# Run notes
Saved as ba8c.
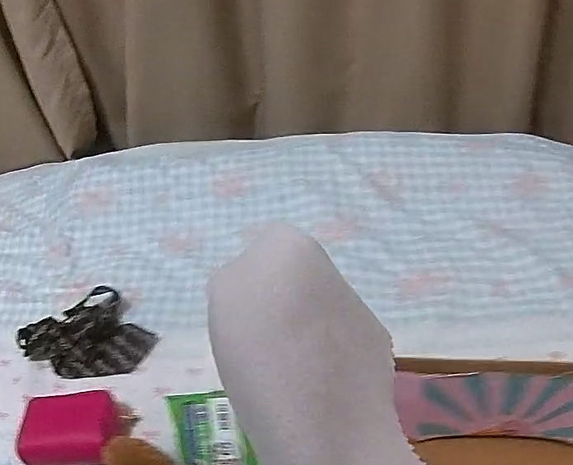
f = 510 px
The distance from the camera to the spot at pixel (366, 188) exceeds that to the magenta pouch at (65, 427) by 241 mm.
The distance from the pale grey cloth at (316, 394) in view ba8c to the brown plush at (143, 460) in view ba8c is 332 mm.
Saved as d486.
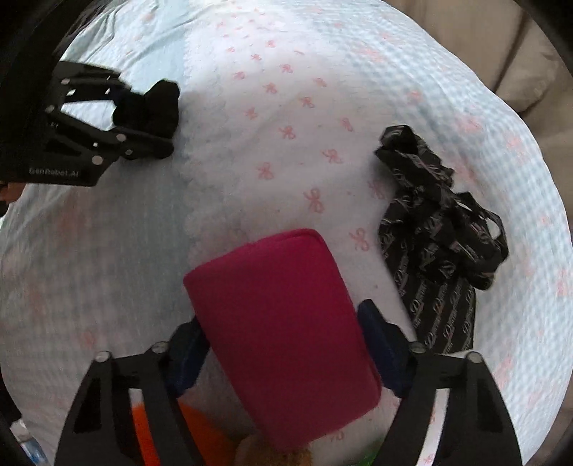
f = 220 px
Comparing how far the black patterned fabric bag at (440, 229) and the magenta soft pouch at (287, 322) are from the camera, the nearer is the magenta soft pouch.
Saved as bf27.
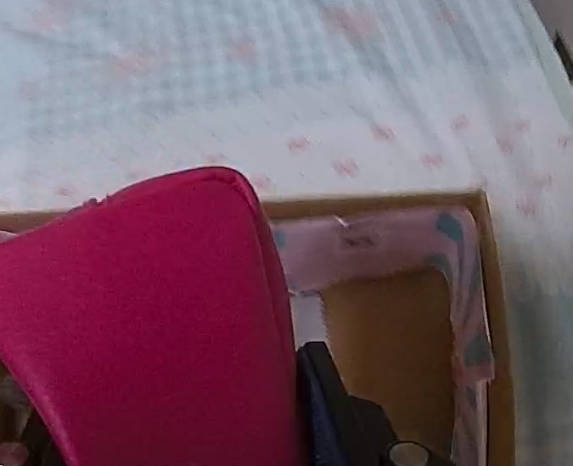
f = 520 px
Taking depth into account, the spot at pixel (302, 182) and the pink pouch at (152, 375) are 270 mm apart.
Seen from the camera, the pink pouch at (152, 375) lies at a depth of 83 mm.
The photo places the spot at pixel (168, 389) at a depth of 83 mm.
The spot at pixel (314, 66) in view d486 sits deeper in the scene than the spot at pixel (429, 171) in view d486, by 55 mm.
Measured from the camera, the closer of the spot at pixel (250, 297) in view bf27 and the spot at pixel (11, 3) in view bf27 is the spot at pixel (250, 297) in view bf27.
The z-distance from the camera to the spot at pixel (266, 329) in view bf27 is 92 mm.
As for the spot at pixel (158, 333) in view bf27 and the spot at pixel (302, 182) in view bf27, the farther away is the spot at pixel (302, 182) in view bf27.
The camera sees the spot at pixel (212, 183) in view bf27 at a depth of 93 mm.
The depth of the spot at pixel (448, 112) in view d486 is 161 mm.
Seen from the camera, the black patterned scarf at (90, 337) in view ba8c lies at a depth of 493 mm.
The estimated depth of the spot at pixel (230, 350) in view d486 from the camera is 80 mm.
